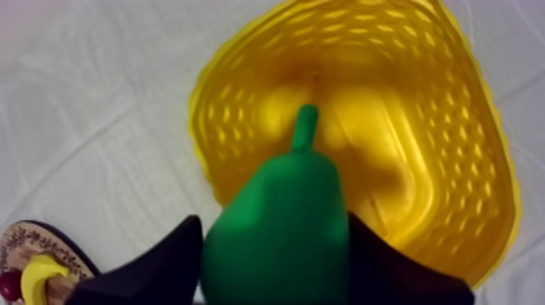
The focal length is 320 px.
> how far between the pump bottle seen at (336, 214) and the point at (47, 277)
not found
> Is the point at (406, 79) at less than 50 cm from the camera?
yes
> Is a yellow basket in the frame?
yes
